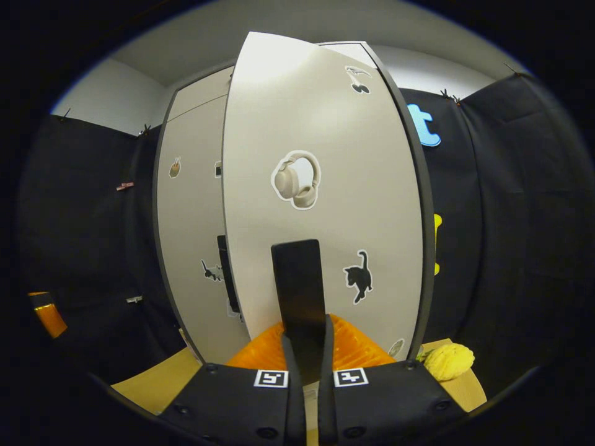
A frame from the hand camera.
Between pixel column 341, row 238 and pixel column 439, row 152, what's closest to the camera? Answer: pixel column 341, row 238
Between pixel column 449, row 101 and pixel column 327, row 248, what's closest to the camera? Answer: pixel column 327, row 248
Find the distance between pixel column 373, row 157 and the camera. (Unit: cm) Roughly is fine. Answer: 15
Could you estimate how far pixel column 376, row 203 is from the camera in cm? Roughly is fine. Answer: 15
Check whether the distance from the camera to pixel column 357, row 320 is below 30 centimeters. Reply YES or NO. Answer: YES
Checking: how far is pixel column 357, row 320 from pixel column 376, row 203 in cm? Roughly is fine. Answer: 11
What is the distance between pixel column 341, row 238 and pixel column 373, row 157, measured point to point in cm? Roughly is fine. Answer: 8
